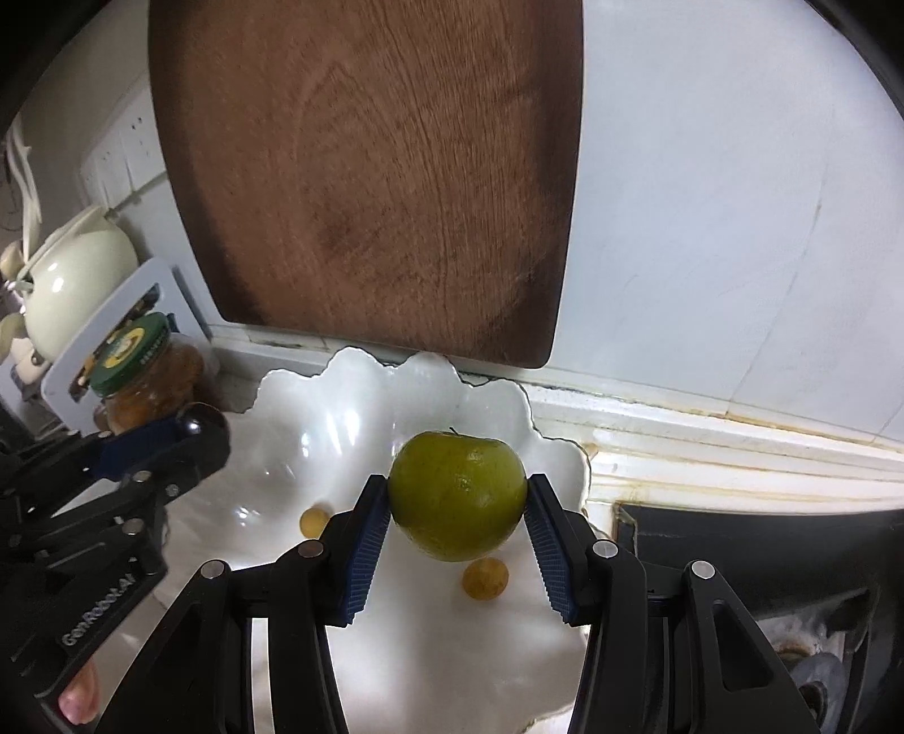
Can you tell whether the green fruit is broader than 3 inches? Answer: Nope.
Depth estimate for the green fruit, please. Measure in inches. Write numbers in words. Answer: Four inches.
